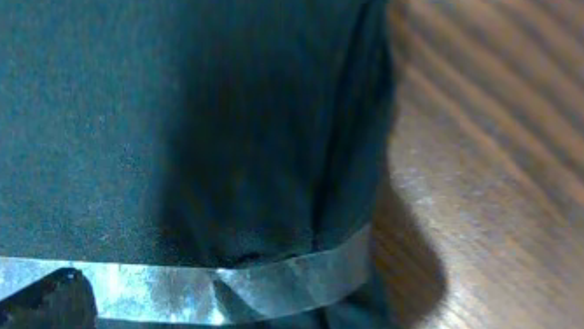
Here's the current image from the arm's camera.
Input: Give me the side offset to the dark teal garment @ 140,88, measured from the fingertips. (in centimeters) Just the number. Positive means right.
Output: -4.6
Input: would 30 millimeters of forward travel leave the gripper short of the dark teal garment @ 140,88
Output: Yes.
